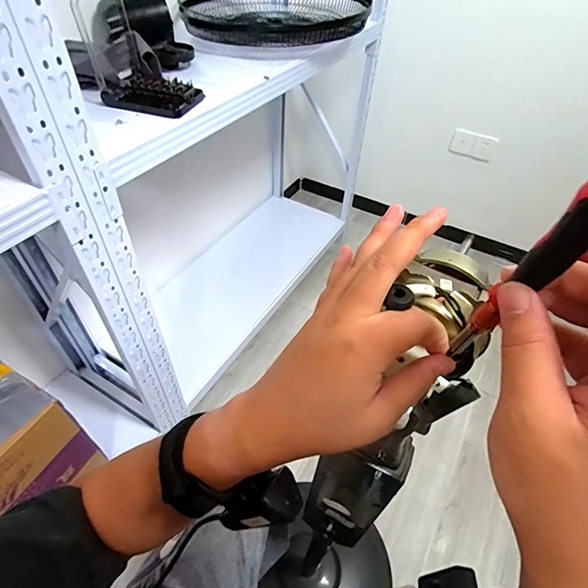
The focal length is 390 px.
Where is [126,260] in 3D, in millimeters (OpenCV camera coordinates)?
(-308, -62, 705)

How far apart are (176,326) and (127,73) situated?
101.7cm

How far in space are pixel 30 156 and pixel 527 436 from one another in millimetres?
610

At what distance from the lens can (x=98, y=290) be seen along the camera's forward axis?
684 millimetres

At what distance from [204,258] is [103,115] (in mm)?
975

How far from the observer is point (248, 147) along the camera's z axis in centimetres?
158.3

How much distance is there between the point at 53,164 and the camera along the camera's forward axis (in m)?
0.52

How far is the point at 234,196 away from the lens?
65.65 inches

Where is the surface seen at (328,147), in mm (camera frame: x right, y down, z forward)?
(182, -774, 2042)

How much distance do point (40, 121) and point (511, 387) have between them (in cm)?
58.7

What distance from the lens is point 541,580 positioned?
15.2 cm

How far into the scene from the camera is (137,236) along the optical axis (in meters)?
1.21

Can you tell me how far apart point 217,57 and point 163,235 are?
2.092ft

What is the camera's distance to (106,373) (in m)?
1.32

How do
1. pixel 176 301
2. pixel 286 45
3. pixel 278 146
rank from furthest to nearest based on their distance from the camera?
pixel 278 146 > pixel 176 301 > pixel 286 45

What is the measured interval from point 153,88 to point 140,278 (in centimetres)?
36.8

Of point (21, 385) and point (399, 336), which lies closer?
point (399, 336)

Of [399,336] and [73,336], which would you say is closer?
[399,336]

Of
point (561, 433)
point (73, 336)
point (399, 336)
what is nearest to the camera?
point (561, 433)

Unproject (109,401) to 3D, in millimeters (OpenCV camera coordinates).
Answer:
(-635, 368, 1321)

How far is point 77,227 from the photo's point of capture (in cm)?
59.2

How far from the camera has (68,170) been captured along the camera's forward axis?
1.789 ft

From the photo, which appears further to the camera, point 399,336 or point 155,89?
point 155,89
